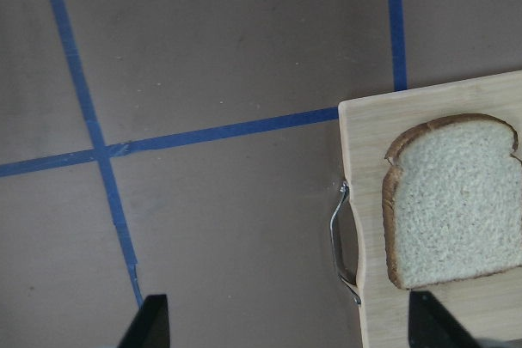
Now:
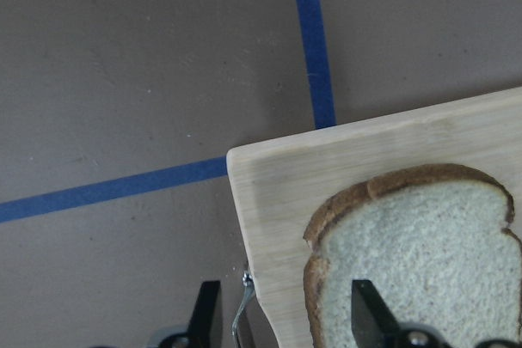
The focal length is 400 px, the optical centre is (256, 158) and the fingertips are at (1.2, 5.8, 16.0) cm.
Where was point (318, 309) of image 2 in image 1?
[393, 202]
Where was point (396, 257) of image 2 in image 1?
[443, 170]
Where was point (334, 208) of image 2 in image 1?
[407, 136]
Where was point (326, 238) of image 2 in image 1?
[402, 154]
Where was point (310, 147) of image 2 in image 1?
[393, 99]
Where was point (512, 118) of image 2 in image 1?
[517, 86]
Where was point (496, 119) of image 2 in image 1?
[507, 86]
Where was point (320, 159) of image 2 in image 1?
[399, 107]
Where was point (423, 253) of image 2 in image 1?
[460, 167]
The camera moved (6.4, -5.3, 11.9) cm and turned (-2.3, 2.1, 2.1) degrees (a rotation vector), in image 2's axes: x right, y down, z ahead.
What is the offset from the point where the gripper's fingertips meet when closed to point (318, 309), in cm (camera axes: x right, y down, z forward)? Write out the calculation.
In image 1: (393, 202)
Lens distortion: small
With the camera's turn undone = (393, 202) rotated by (2.3, -2.1, -2.1) degrees = (378, 181)
Parallax in y = 181 - 309 = -128 px
Pixels from centre = 181 - 158 = 23 px
Depth = (focal length * move down - pixels from centre * move ahead) / parallax = (400 * (-5.3) - 23 * 11.9) / (-128) = (-2120 - 273.7) / (-128) = -2393.7 / (-128) = 18.7 cm
Right of the camera = (x - centre x) * depth / focal length = (318 - 256) * 18.7 / 400 = 2.9 cm
Down from the camera = (y - centre y) * depth / focal length = (309 - 158) * 18.7 / 400 = 7.1 cm
From the fingertips = (right, down, depth) - fingertips = (2.9, 7.1, 18.7) - (1.2, 5.8, 16.0) = (1.7, 1.3, 2.7) cm
If I closed now, would that point be between the fingertips? no
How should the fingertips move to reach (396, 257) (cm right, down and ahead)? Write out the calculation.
In image 1: (443, 170)
Lens distortion: small
With the camera's turn undone = (443, 170) rotated by (2.3, -2.1, -2.1) degrees = (425, 147)
Parallax in y = 147 - 257 = -110 px
Pixels from centre = 147 - 158 = -11 px
Depth = (focal length * move down - pixels from centre * move ahead) / parallax = (400 * (-5.3) - (-11) * 11.9) / (-110) = (-2120 - (-130.9)) / (-110) = -1989.1 / (-110) = 18.1 cm
Right of the camera = (x - centre x) * depth / focal length = (396 - 256) * 18.1 / 400 = 6.3 cm
Down from the camera = (y - centre y) * depth / focal length = (257 - 158) * 18.1 / 400 = 4.5 cm
From the fingertips = (right, down, depth) - fingertips = (6.3, 4.5, 18.1) - (1.2, 5.8, 16.0) = (5.1, -1.3, 2.1) cm
If I closed now, would that point be between the fingertips? no
